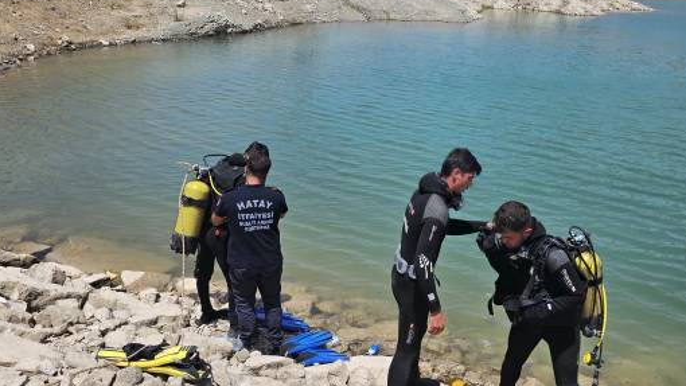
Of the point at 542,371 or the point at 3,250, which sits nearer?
the point at 542,371

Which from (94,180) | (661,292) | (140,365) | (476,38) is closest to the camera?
(140,365)

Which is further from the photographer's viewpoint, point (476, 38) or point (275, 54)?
point (476, 38)

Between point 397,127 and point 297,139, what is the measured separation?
3.48 m

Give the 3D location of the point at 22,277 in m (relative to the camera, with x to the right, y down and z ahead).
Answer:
(-4.46, 1.18, 9.76)

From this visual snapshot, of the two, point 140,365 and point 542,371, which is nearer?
point 140,365

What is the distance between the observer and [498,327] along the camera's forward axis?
34.0ft

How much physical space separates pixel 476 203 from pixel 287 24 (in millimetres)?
35277

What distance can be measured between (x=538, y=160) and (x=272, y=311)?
11.9m

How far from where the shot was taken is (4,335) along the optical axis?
7657 millimetres

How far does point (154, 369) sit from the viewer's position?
7210 mm

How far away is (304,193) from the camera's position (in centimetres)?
1606

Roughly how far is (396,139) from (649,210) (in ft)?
26.3

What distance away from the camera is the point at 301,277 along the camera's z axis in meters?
12.0

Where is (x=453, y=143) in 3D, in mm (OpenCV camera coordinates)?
(3306, -1480, 20147)

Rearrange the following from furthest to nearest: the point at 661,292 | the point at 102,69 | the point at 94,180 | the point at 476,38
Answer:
the point at 476,38 → the point at 102,69 → the point at 94,180 → the point at 661,292

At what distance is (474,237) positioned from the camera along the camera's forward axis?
1334 centimetres

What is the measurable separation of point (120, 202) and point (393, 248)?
628cm

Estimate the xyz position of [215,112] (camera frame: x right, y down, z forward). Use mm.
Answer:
(-4260, -2712, 23261)

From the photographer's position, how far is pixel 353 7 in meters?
55.3

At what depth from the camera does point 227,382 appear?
7431 millimetres

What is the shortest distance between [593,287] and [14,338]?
612 cm

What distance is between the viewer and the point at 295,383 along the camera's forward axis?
7522 millimetres
